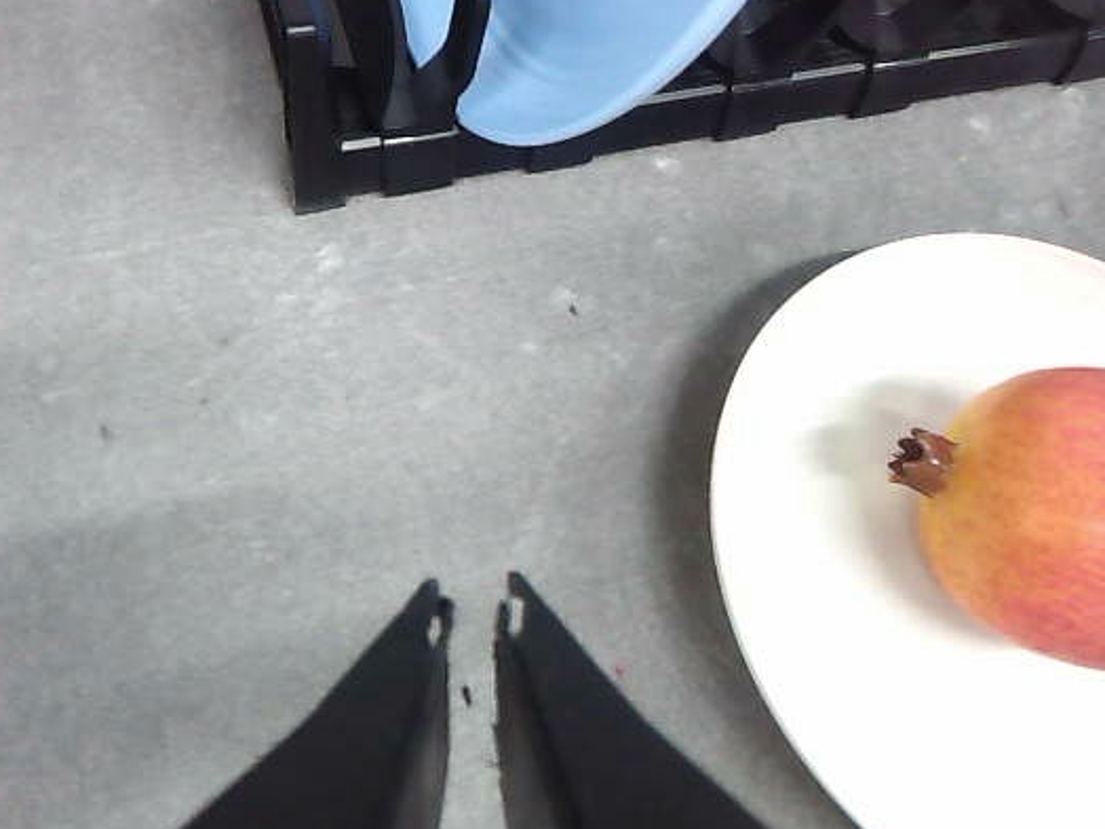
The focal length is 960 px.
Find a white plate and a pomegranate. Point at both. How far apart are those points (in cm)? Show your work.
White plate: at (964, 747), depth ≈ 26.7 cm
Pomegranate: at (1021, 479), depth ≈ 23.6 cm
Difference across the image ≈ 7.8 cm
Depth difference = 26.7 − 23.6 = 3.1 cm
Distance = √(difference across the image² + depth difference²) = √(7.8² + 3.1²) = 8.4 cm
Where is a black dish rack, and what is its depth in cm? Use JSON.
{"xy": [907, 9], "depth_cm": 34.6}
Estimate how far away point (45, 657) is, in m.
0.248
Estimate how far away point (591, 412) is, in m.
0.299
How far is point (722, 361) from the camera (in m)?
0.313
